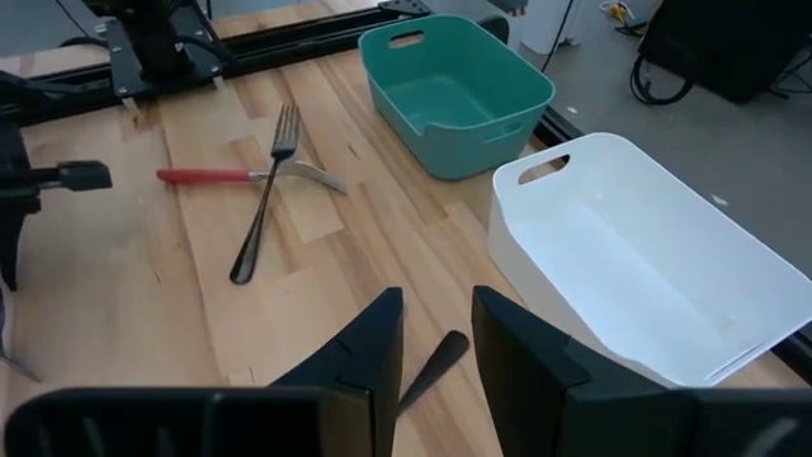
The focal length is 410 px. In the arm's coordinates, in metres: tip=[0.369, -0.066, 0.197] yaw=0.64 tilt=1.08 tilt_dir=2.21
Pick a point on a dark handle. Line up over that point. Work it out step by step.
Dark handle: pixel (429, 368)
Where the gripper would land: below the picture
Error right in the picture ≈ 0.008 m
Error up in the picture ≈ 0.066 m
Picture right, in the arm's axes = (cos(yaw), sin(yaw)) = (cos(0.64), sin(0.64)) = (0.802, 0.597)
Picture up, in the arm's axes = (-sin(yaw), cos(yaw)) = (-0.597, 0.802)
Move = error right × picture right + error up × picture up = 0.008 × (0.802, 0.597) + 0.066 × (-0.597, 0.802) = (-0.033, 0.058) m
New position = tip + move = (0.369, -0.066) + (-0.033, 0.058) = (0.336, -0.008) m
Length of the move = √((-0.033)² + 0.058²) = 0.067 m
Lined up already (within 0.02 m)? 0.067 ≥ 0.02, so no
